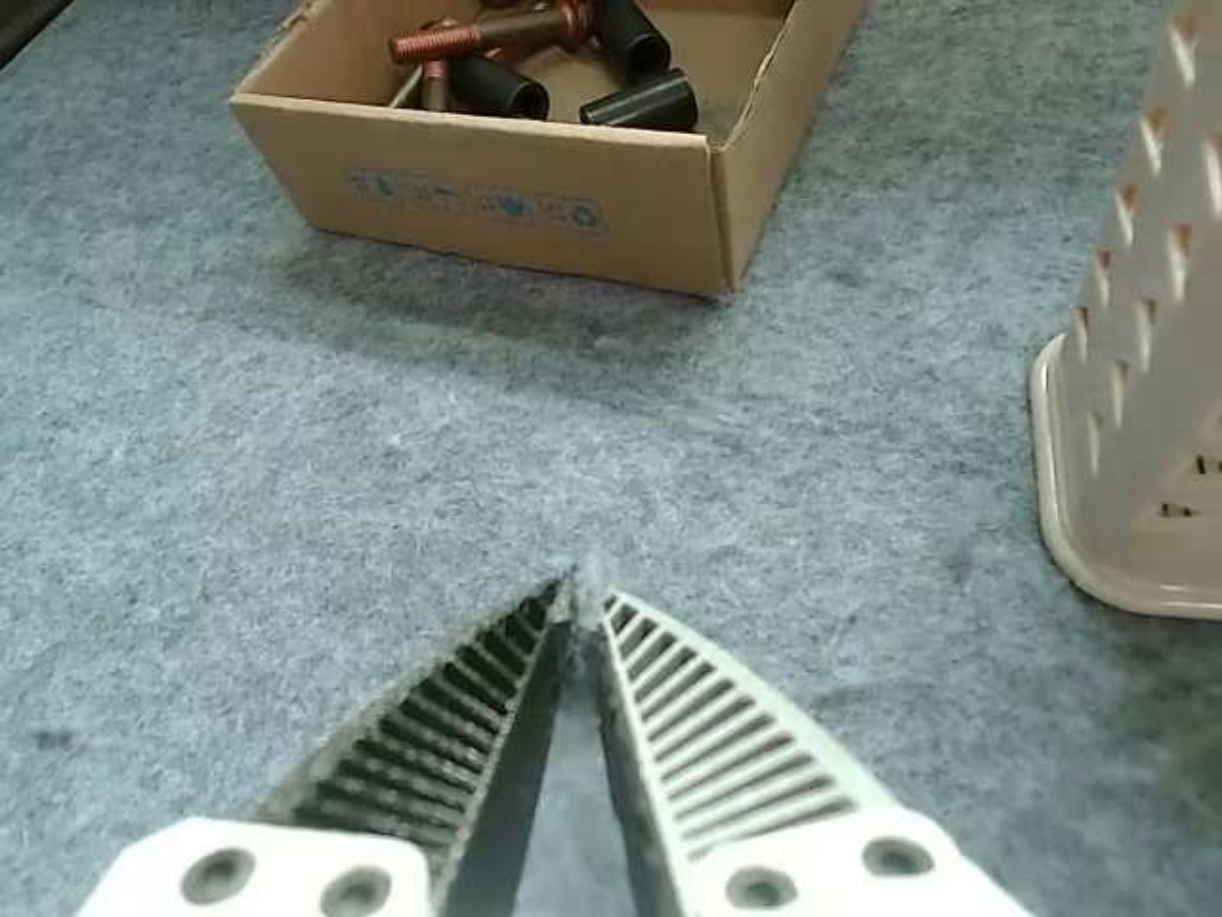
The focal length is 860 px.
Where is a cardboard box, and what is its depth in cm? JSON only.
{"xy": [554, 132], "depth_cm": 20.9}
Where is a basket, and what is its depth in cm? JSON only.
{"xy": [1148, 384], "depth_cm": 13.8}
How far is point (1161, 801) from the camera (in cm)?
15.4
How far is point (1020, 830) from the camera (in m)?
0.156
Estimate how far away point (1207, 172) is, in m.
0.117
